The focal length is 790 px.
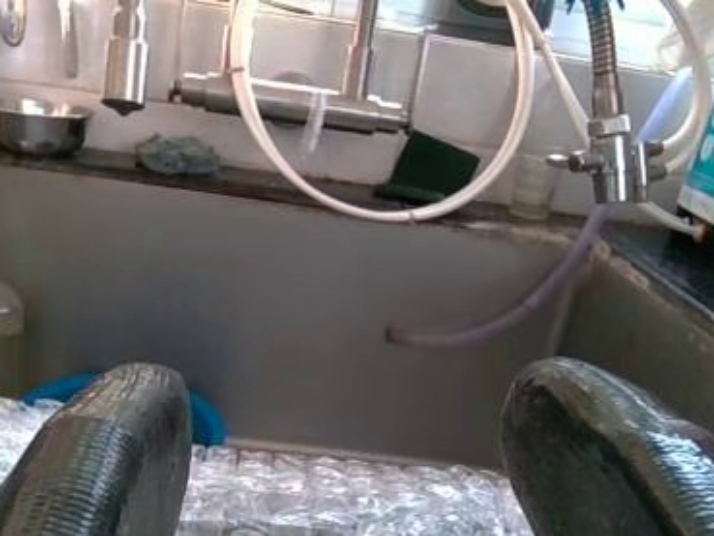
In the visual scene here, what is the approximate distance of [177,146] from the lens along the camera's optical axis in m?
0.602

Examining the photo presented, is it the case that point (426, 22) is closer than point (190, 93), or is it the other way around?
point (190, 93)

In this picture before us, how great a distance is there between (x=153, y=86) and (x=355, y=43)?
158mm

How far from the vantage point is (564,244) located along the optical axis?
24.25 inches

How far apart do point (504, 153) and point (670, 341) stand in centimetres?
20.6

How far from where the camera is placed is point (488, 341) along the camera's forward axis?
2.082 ft

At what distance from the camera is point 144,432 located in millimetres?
74

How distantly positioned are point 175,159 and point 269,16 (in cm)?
13.1

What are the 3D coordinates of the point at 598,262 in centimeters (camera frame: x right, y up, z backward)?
(17.9, 0.3, -59.5)

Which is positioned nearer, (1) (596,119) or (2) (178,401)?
(2) (178,401)

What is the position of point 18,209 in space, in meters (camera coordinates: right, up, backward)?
(-0.258, 0.044, -0.580)

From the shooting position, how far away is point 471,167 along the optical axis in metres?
0.643

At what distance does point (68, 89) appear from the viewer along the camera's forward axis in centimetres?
61.0

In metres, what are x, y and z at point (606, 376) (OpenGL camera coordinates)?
(0.028, -0.013, -0.090)

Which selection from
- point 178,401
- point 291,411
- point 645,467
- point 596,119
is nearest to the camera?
point 645,467

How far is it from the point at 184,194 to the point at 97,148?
0.096 m

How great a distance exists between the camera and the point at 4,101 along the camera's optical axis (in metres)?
0.603

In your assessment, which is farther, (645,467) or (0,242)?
(0,242)

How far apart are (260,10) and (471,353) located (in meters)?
0.315

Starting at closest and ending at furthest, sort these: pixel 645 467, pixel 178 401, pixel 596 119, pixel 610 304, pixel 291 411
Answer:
pixel 645 467, pixel 178 401, pixel 596 119, pixel 610 304, pixel 291 411

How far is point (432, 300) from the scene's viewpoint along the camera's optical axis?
24.51 inches

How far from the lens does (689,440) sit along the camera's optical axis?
2.91 inches

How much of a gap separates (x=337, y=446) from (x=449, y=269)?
0.178 metres
